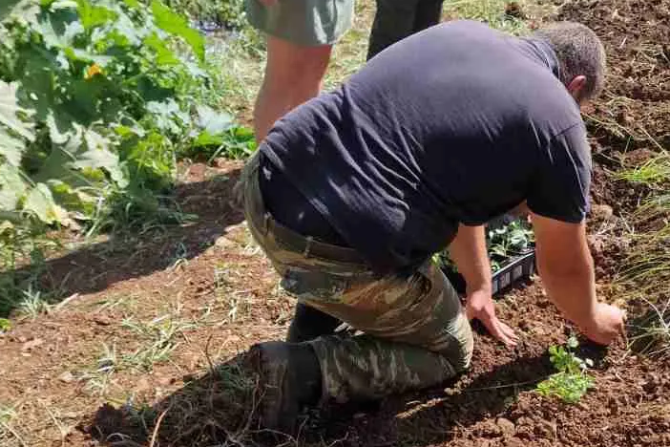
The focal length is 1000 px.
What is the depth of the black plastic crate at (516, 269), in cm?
342.6
